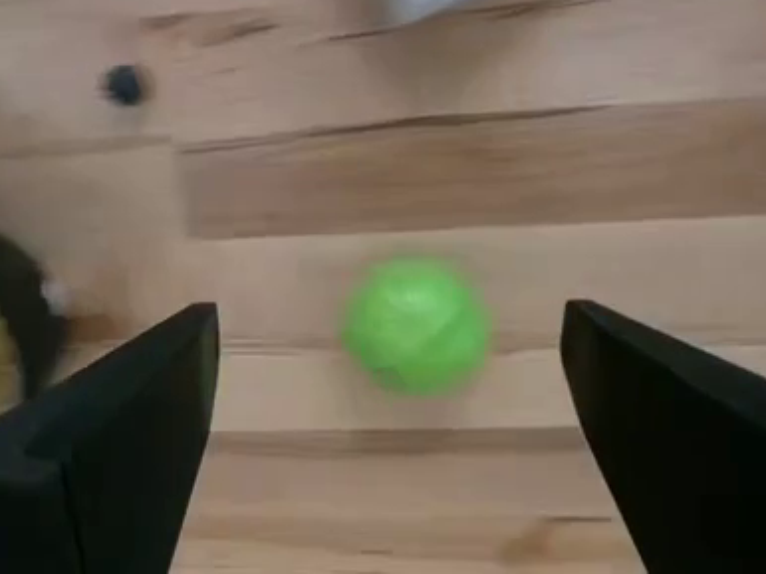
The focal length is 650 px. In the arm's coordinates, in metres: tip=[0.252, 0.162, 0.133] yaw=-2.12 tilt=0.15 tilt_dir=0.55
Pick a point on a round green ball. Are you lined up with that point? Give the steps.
Round green ball: pixel (415, 326)
Where the gripper would land: (415, 157)
Error right in the picture ≈ 0.003 m
Error up in the picture ≈ -0.051 m
Picture right, in the arm's axes = (cos(yaw), sin(yaw)) = (cos(-2.12), sin(-2.12)) = (-0.522, -0.853)
Picture up, in the arm's axes = (-sin(yaw), cos(yaw)) = (0.853, -0.522)
Move = error right · picture right + error up · picture up = 0.003 · (-0.522, -0.853) + (-0.051) · (0.853, -0.522) = (-0.045, 0.024) m
Goal = tip + move = (0.252, 0.162) + (-0.045, 0.024) = (0.207, 0.186) m
Length of the move = √((-0.045)² + 0.024²) = 0.051 m
Lined up (within 0.02 m)? 0.051 ≥ 0.02, so no
